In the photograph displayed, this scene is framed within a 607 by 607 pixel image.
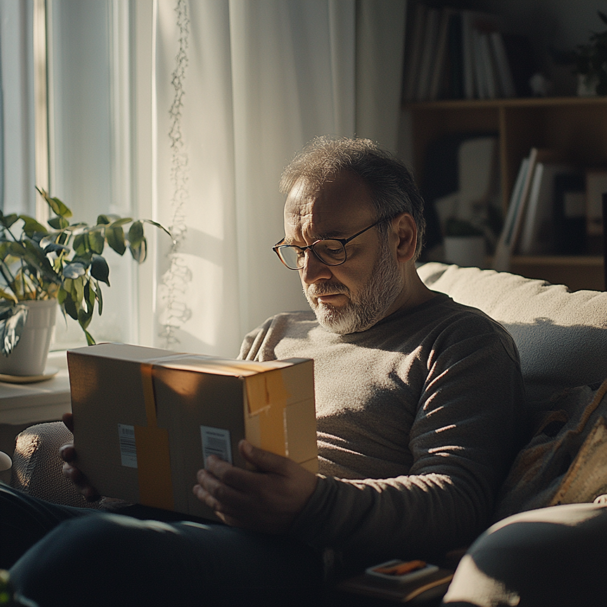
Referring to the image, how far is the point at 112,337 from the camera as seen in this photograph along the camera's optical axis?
7.15ft

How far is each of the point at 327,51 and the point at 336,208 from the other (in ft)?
3.44

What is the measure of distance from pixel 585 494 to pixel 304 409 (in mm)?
427

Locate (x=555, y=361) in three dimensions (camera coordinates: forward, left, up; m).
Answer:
(1.35, -0.46, -0.11)

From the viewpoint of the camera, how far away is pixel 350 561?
1172mm

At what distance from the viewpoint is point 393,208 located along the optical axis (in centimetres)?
140

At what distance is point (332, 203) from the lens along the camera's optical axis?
1364mm

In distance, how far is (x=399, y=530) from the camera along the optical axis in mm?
1092

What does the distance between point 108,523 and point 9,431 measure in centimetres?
98

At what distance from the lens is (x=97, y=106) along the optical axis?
212 centimetres

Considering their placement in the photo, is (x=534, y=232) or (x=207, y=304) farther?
(x=534, y=232)

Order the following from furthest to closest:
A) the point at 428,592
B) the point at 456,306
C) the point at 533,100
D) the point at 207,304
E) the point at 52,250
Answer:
the point at 533,100 → the point at 207,304 → the point at 52,250 → the point at 456,306 → the point at 428,592

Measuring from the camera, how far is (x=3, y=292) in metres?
1.79

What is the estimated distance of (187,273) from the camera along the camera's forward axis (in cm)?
204

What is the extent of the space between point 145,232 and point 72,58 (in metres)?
0.52

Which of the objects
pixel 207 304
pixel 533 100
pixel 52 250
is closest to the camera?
pixel 52 250

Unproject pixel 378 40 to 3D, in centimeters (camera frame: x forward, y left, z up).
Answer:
(243, -24, 86)

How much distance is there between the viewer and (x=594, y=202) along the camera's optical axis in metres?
2.42

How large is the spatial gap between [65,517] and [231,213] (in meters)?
1.06

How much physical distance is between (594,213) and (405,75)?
2.71 feet

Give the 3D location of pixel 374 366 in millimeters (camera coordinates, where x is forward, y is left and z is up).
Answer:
(1346, -128, -113)

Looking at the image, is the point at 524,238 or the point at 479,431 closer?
the point at 479,431
